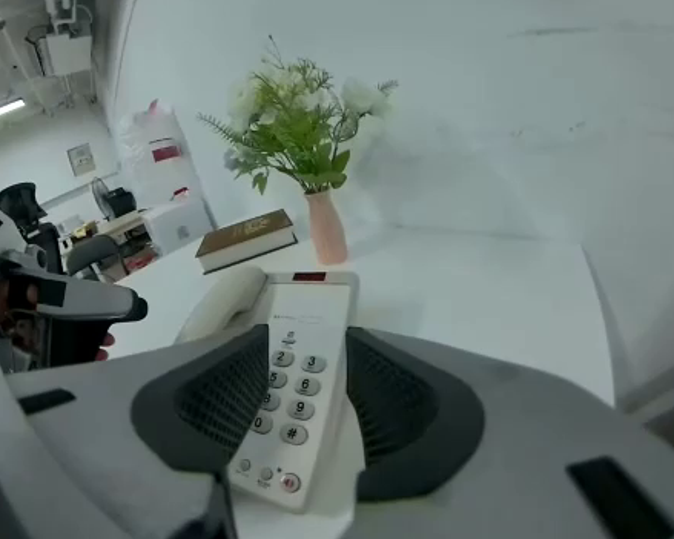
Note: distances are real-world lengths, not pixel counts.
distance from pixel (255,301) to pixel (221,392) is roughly 18.3 cm
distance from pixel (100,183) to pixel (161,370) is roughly 472.4 cm
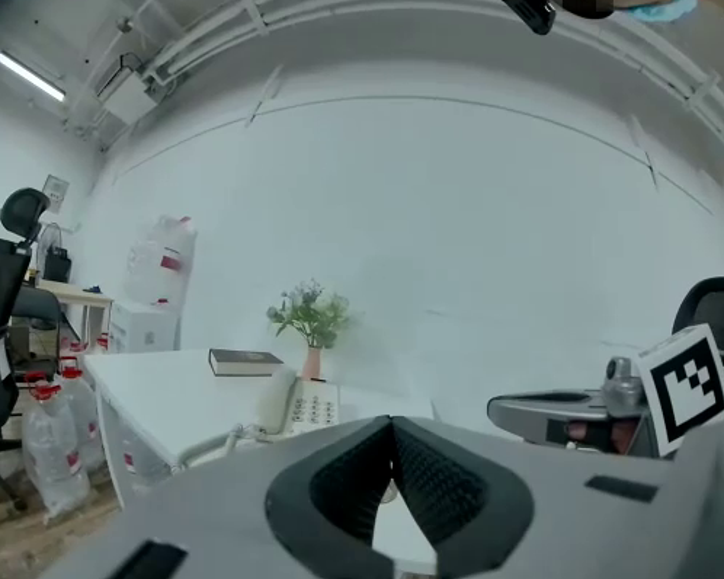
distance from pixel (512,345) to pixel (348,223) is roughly 76.2 cm
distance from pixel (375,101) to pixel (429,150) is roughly 46.8 cm
